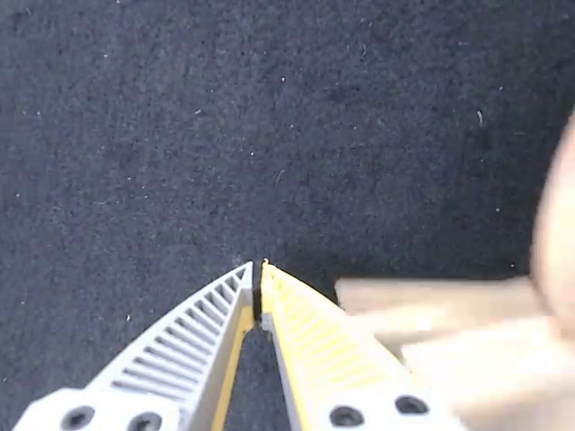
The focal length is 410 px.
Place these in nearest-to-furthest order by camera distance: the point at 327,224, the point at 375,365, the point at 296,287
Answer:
the point at 375,365, the point at 296,287, the point at 327,224

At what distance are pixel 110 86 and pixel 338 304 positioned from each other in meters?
0.110

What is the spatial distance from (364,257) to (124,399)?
8.3 centimetres

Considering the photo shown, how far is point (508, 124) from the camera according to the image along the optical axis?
0.130 m

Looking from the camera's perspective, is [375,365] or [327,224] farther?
[327,224]

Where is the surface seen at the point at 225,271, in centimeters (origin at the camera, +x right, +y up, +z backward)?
(-1.8, -2.1, -13.7)

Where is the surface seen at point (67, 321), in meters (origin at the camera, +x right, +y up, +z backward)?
(-0.072, -0.039, -0.141)

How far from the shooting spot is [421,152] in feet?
0.434

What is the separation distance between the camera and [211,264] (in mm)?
137

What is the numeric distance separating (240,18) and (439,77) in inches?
2.80

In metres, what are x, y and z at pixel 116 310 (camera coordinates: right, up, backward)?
(-0.055, -0.034, -0.140)

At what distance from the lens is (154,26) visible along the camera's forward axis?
0.148m

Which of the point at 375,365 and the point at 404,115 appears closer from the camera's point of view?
the point at 375,365

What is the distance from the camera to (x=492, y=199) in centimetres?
12.8

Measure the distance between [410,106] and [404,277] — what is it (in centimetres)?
5.6

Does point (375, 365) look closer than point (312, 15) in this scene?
Yes

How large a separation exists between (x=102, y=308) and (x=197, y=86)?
0.083 m

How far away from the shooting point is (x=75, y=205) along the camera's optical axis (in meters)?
0.145

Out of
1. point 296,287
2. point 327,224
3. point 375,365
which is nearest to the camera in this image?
point 375,365

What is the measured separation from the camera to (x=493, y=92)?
13.1cm

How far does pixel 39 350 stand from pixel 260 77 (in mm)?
121

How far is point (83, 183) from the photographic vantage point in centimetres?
14.6

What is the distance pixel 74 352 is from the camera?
0.140 m
